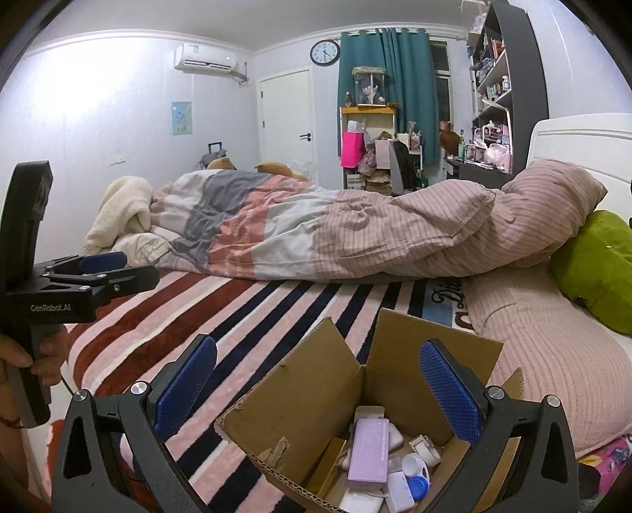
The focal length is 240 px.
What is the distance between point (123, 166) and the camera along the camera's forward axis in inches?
61.96

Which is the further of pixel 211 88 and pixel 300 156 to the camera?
pixel 300 156

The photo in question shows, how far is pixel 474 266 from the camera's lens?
1.454 ft

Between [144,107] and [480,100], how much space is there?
10.506ft

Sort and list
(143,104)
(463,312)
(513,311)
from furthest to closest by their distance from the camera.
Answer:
(143,104) → (463,312) → (513,311)

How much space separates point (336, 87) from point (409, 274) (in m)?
2.927

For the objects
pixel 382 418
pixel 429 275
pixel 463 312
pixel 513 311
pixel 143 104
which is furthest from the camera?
pixel 143 104

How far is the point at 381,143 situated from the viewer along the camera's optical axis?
2227 mm

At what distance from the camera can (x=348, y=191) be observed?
2.570 ft

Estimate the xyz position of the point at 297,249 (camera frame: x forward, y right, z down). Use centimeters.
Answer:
(57.4, -4.3, -4.8)

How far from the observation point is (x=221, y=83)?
7.347 feet

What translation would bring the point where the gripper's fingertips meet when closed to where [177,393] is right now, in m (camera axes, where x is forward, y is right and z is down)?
(-0.061, -0.050, 0.007)

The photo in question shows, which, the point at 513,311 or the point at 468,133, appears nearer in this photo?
the point at 513,311

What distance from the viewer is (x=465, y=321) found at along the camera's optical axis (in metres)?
0.426

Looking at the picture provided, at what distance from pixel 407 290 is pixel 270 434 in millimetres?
476

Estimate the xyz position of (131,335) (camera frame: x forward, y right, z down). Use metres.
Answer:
(0.407, -0.405, 0.144)

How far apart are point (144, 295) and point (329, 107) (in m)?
2.988

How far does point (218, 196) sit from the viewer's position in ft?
2.472

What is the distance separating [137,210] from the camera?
25.89 inches

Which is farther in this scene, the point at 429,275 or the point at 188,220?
the point at 188,220

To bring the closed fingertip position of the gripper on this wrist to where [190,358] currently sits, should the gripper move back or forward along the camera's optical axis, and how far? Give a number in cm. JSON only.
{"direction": "back", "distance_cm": 4.7}

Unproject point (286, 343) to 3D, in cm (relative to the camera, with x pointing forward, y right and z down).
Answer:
(41.8, -5.3, 13.2)

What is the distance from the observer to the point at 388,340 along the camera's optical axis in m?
0.226

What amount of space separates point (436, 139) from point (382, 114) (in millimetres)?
666

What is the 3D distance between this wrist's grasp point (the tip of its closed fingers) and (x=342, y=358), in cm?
11.4

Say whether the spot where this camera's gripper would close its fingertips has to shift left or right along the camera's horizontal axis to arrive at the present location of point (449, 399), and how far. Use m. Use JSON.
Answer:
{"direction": "right", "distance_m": 0.051}

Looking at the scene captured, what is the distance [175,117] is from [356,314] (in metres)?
2.729
